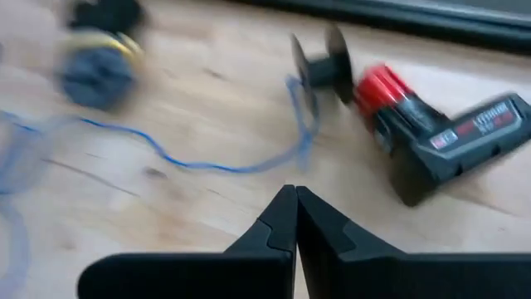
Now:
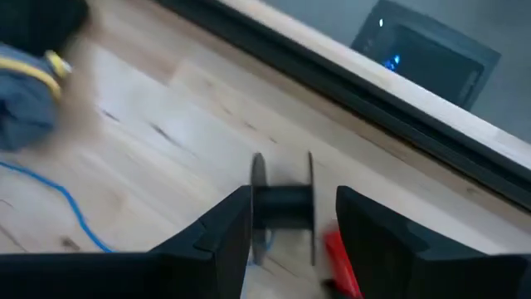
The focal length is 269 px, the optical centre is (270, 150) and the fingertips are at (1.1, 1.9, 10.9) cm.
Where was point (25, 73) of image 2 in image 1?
[109, 44]
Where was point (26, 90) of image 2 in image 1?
[114, 57]
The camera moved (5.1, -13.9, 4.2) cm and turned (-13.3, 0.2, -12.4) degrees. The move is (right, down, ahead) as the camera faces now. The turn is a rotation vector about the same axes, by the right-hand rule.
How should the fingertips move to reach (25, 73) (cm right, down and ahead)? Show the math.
Match in image 1: (109, 44)
Lens distortion: small
Corrected for the turn = (109, 44) rotated by (13.3, -0.2, 12.4) degrees = (121, -77)
Shift in y = -77 - 73 = -150 px
Pixels from centre = -77 - 150 = -227 px
Depth = (focal length * move down - pixels from centre * move ahead) / shift = (269 * (-13.9) - (-227) * 4.2) / (-150) = (-3739.1 - (-953.4)) / (-150) = -2785.7 / (-150) = 18.6 cm
Right of the camera ≈ -17.2 cm
Down from the camera ≈ -5.4 cm
Offset = (right, down, depth) - fingertips = (-17.2, -5.4, 18.6) - (1.1, 1.9, 10.9) = (-18.3, -7.3, 7.7) cm
Would closing now pinch that exact spot? no
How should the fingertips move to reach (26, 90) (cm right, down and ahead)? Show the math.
Match in image 1: (114, 57)
Lens distortion: small
Corrected for the turn = (114, 57) rotated by (13.3, -0.2, 12.4) degrees = (126, -58)
Shift in y = -58 - 90 = -148 px
Pixels from centre = -58 - 150 = -208 px
Depth = (focal length * move down - pixels from centre * move ahead) / shift = (269 * (-13.9) - (-208) * 4.2) / (-148) = (-3739.1 - (-873.6)) / (-148) = -2865.5 / (-148) = 19.4 cm
Right of the camera ≈ -17.9 cm
Down from the camera ≈ -4.3 cm
Offset = (right, down, depth) - fingertips = (-17.9, -4.3, 19.4) - (1.1, 1.9, 10.9) = (-19.0, -6.2, 8.5) cm
Would closing now pinch that exact spot? no
